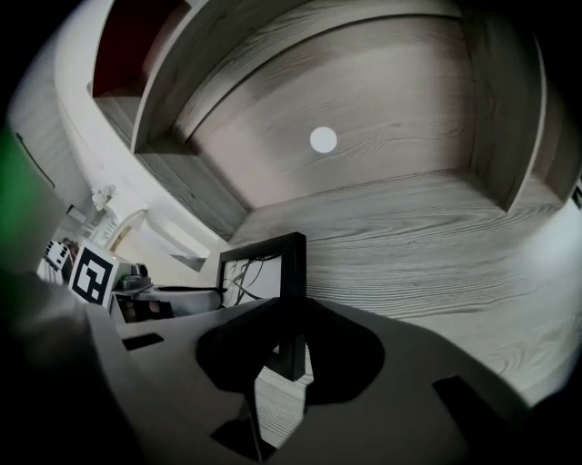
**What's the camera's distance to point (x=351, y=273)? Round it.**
17cm

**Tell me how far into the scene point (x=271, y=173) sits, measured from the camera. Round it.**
31cm

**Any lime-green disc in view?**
No

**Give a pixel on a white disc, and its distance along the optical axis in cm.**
(x=324, y=139), 22cm

